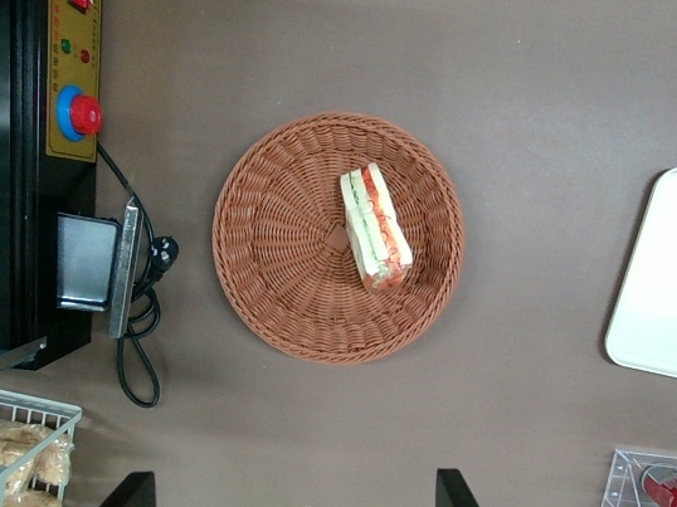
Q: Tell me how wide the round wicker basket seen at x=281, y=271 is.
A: 29.3 cm.
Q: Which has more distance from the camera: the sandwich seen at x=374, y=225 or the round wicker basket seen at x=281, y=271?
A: The round wicker basket.
